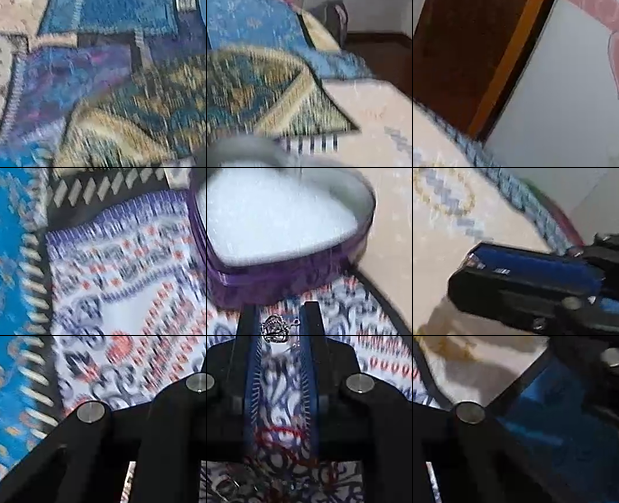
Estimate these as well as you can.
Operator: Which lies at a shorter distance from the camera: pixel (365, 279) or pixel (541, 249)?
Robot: pixel (365, 279)
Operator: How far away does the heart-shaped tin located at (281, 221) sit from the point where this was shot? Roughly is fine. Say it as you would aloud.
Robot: one hundred eighty-four millimetres
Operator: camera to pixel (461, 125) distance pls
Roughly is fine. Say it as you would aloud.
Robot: one thousand five hundred eighty-seven millimetres
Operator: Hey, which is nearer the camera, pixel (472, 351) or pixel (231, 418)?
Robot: pixel (231, 418)
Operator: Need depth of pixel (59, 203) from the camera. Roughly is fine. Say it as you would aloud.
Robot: one hundred eighty-two millimetres
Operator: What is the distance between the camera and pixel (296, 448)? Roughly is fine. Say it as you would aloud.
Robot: one hundred thirty-six millimetres
